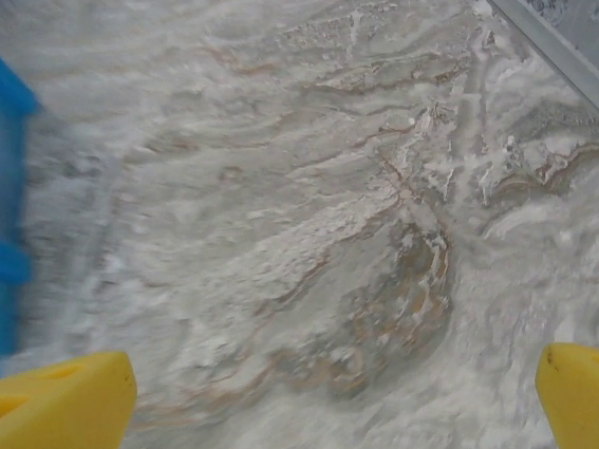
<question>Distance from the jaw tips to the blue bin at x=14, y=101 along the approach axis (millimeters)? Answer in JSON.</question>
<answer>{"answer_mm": 225}</answer>
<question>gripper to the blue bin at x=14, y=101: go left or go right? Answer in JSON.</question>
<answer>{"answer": "left"}</answer>
